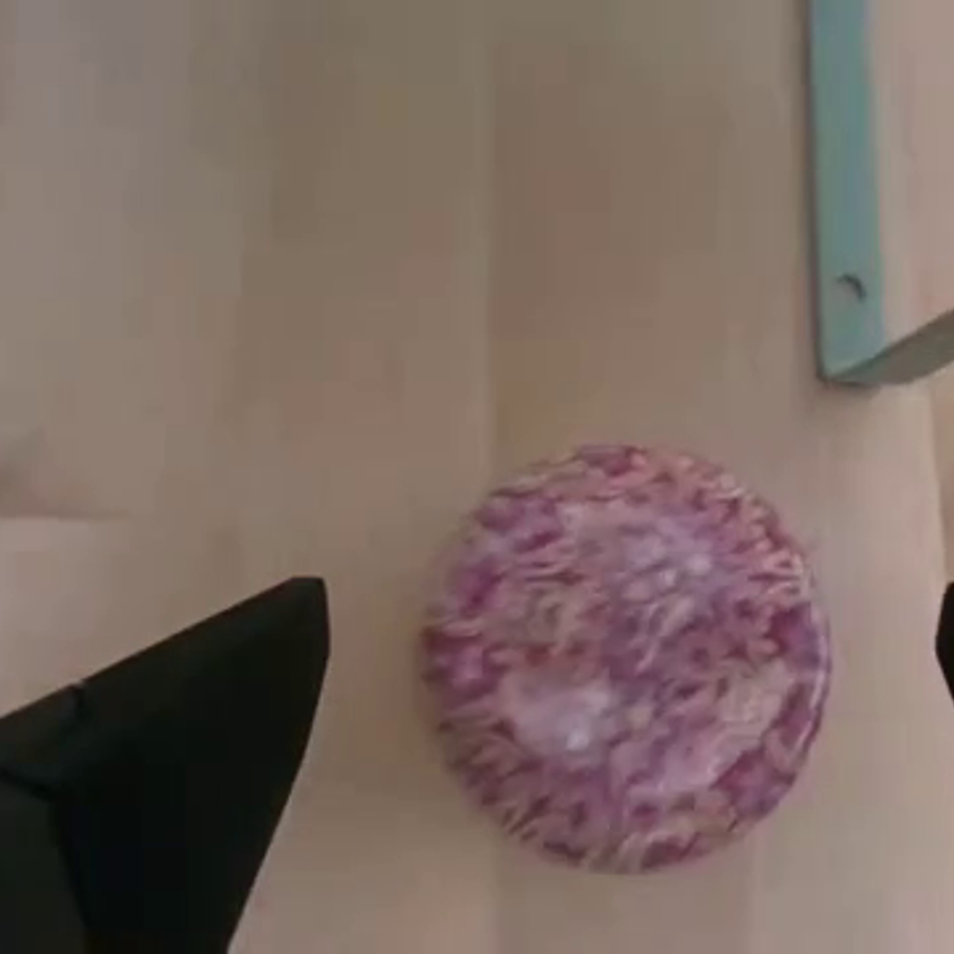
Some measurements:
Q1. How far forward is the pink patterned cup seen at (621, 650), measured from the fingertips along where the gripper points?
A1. 11 millimeters

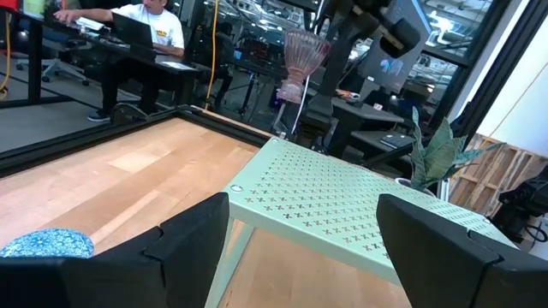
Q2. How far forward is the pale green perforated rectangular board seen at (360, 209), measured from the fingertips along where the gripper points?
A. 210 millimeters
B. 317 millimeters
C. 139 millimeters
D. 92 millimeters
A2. C

